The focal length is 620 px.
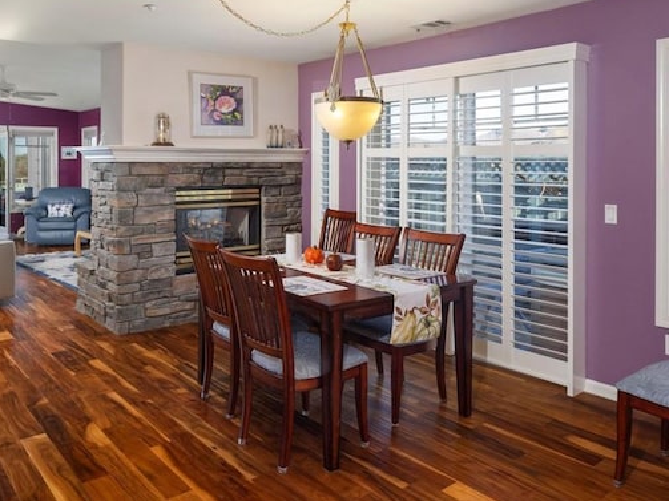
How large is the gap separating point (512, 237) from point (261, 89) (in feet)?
9.61

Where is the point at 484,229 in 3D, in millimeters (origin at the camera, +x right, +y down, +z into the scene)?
(1045, -148, 4405)

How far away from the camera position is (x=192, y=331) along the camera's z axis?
5270mm

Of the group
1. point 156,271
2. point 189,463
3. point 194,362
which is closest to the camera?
point 189,463

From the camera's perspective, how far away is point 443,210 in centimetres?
468

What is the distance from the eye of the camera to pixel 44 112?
35.8ft

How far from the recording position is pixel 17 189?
10885mm

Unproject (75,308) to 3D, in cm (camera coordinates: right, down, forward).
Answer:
(-250, 56, 591)

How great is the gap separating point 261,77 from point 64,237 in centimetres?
583

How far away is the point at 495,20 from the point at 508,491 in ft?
9.98

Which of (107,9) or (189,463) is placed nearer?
(189,463)

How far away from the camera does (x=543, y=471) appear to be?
2894mm

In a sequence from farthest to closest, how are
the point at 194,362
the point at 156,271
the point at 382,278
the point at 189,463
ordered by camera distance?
the point at 156,271
the point at 194,362
the point at 382,278
the point at 189,463

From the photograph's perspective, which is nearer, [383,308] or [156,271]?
[383,308]

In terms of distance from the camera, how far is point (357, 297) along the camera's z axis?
3004mm

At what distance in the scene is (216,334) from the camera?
358 centimetres

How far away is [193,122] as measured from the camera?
18.1 ft

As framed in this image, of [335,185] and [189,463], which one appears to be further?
[335,185]

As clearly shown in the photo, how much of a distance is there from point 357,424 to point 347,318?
772 millimetres

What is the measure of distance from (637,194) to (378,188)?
6.77 feet

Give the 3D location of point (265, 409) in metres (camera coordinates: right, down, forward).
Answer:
(-0.40, 0.91, 3.55)

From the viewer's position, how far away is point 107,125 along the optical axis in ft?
17.5

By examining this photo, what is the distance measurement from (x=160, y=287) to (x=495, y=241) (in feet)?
9.33
